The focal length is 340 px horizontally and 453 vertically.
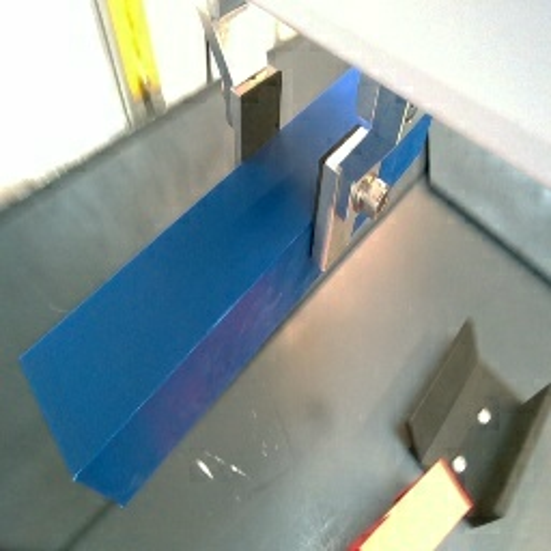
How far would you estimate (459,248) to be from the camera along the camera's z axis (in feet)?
1.478

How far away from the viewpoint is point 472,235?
462 mm

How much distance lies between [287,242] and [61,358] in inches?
3.43

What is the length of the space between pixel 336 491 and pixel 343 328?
13.4cm

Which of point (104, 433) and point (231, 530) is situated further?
point (231, 530)

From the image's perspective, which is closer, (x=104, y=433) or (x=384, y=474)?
(x=104, y=433)

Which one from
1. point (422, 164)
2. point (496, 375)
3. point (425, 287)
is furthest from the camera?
point (422, 164)

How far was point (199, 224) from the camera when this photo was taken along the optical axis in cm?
14.1

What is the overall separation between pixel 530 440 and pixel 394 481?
117 millimetres

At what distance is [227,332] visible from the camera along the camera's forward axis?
0.128 m

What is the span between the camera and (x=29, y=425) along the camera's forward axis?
0.268 metres

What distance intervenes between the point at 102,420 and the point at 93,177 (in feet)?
0.787

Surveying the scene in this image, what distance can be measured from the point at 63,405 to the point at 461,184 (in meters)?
0.521

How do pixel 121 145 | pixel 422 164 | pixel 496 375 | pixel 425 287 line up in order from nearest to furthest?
1. pixel 121 145
2. pixel 496 375
3. pixel 425 287
4. pixel 422 164

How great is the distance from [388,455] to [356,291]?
147 millimetres

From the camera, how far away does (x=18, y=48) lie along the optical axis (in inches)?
11.54

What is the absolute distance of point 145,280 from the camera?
0.127 metres

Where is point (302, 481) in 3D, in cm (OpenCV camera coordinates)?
(3.1, 14.4, 31.7)

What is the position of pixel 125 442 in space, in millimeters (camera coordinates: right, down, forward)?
(-46, 39, 107)

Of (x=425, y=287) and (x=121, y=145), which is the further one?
(x=425, y=287)

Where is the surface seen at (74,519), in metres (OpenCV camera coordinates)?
(-0.166, 0.155, 0.285)

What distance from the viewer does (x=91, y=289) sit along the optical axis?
0.949 ft

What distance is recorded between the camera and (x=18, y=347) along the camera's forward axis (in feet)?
0.865
